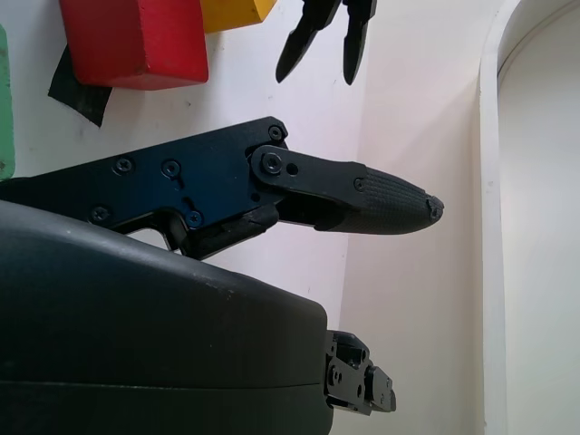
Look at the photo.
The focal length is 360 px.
Can you tell how far the green block @ (x=4, y=108) is from the camera? 10.8 centimeters
What's the z-distance of point (x=430, y=244) from the camera? 49.6 centimeters
camera to the red block @ (x=136, y=41) longer than camera to point (x=534, y=135)? Return a boolean. false
distance from camera to point (x=101, y=20)? 16.1 centimeters
